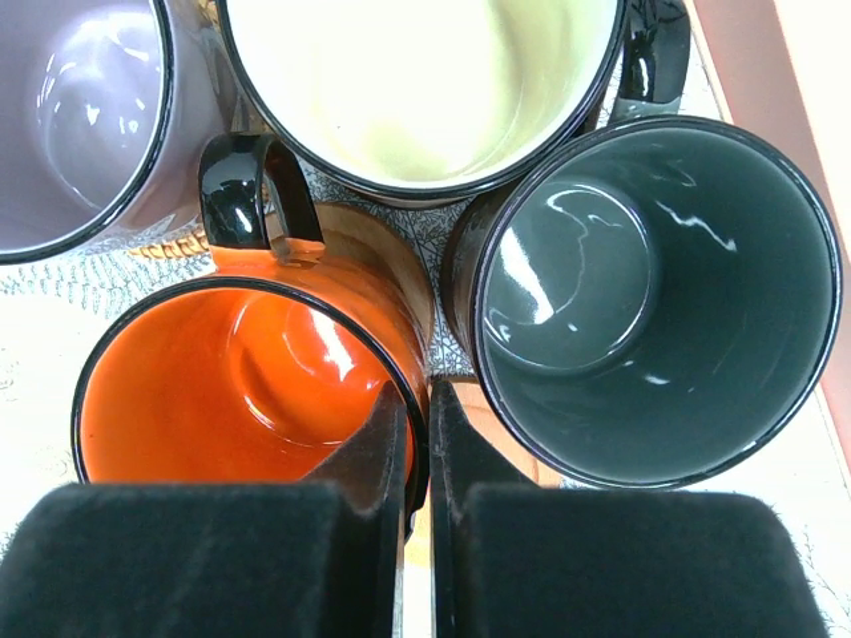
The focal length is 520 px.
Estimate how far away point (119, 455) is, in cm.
13.5
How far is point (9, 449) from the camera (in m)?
0.223
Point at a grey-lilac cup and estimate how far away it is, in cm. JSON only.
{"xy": [80, 112], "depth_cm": 18.8}
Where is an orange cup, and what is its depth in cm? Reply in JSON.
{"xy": [241, 379], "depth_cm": 18.0}
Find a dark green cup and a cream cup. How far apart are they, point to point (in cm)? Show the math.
Dark green cup: at (652, 299), depth ≈ 20.2 cm
Cream cup: at (419, 80), depth ≈ 19.7 cm
Difference in the image plane ≈ 12.3 cm
Depth difference = 20.2 - 19.7 = 0.5 cm
Distance = √(difference in the image plane² + depth difference²) = √(12.3² + 0.5²) = 12.3 cm
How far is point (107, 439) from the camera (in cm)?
13.2
